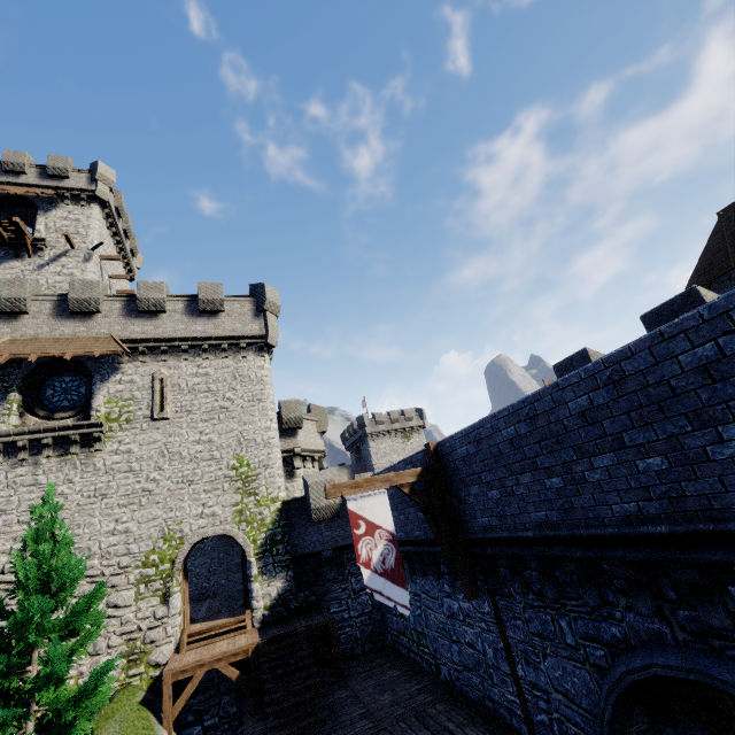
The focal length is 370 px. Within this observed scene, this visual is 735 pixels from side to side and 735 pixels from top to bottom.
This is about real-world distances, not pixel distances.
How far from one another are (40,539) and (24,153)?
31.9 meters

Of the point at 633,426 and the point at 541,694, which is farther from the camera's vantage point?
the point at 541,694

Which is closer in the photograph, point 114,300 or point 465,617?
point 465,617

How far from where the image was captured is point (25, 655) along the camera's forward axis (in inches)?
331

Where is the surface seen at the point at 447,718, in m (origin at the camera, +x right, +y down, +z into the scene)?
(2.18, 9.58, 10.03)

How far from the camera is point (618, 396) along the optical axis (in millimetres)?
5629

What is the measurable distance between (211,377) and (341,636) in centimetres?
1409

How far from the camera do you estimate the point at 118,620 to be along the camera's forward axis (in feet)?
47.8

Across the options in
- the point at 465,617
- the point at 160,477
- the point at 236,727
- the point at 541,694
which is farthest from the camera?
the point at 160,477

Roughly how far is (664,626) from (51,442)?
70.5 feet

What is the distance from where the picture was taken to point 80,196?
91.0 feet

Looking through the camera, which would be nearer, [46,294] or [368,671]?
[368,671]

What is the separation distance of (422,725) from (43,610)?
32.3 feet

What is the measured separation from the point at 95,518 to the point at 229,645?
26.0ft

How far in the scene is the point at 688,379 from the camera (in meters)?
4.76

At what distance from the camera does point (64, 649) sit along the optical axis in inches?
313

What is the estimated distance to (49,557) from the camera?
883cm

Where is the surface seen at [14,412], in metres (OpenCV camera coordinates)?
(-15.90, 2.04, 16.55)

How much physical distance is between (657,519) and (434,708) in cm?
969

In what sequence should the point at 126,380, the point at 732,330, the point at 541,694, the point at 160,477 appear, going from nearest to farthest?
1. the point at 732,330
2. the point at 541,694
3. the point at 160,477
4. the point at 126,380

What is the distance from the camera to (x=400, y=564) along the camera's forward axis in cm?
882

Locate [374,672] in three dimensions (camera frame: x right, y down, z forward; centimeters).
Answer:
(28, 1158, 1396)

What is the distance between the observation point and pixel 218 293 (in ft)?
69.7
